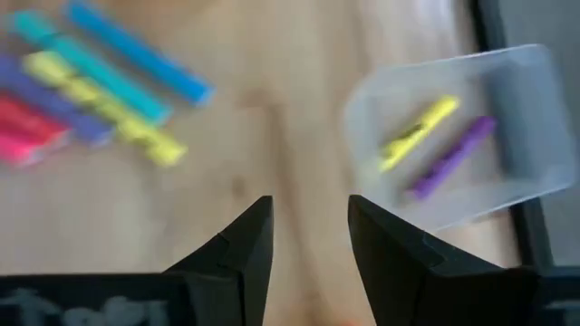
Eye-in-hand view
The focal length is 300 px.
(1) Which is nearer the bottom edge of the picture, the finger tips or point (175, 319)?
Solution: point (175, 319)
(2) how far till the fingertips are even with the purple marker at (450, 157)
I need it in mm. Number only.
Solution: 180
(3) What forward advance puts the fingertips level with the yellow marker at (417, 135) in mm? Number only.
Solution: 186
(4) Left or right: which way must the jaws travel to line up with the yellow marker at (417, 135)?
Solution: right
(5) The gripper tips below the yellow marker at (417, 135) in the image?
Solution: yes
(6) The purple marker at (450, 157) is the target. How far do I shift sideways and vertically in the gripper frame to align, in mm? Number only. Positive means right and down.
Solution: (150, 41)
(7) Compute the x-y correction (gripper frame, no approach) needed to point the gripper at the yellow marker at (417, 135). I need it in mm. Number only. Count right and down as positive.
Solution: (115, 21)
